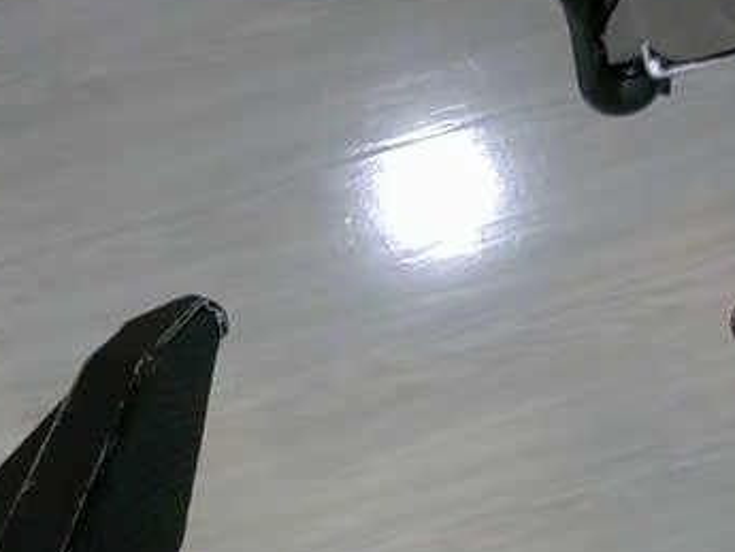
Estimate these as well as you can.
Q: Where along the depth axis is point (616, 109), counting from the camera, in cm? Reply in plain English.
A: 61.1 centimeters, roughly.
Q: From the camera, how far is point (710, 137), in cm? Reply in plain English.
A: 62.2 centimeters or so.
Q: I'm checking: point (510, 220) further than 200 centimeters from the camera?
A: no
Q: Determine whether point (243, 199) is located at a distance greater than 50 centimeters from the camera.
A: yes
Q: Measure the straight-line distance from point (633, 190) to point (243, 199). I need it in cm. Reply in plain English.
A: Roughly 28.9 centimeters in a straight line.
